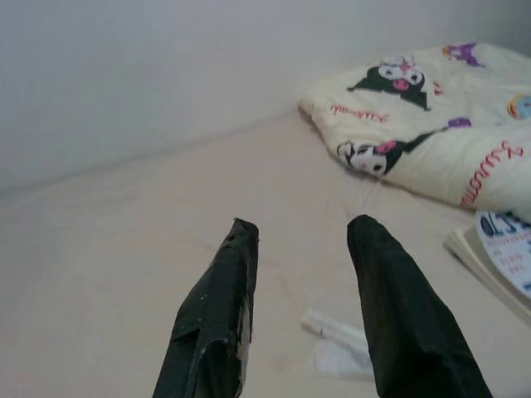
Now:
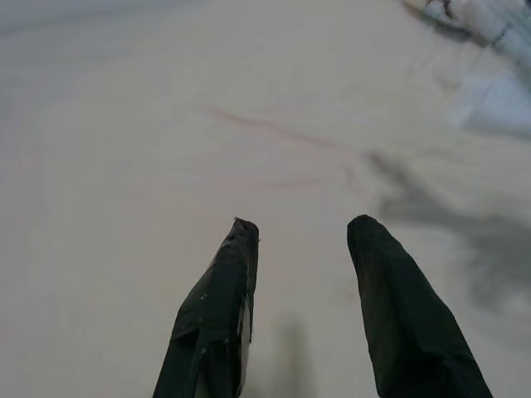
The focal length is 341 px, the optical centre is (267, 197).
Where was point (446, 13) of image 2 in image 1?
[348, 162]
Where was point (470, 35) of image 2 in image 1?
[366, 174]
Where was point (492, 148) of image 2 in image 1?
hidden
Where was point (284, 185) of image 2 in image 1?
hidden
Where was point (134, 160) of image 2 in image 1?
[148, 280]
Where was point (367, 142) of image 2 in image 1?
[296, 258]
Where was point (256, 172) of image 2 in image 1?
hidden
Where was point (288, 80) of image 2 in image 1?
[248, 214]
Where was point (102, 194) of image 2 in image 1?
[128, 306]
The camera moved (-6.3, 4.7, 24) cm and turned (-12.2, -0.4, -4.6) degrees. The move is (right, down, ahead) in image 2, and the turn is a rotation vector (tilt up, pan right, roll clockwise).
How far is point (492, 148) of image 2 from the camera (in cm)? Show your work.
Same point in image 1: hidden, so can't triangulate
Estimated depth ≈ 36.4 cm
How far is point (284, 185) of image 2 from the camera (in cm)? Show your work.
Same point in image 1: hidden, so can't triangulate
Estimated depth ≈ 37.1 cm
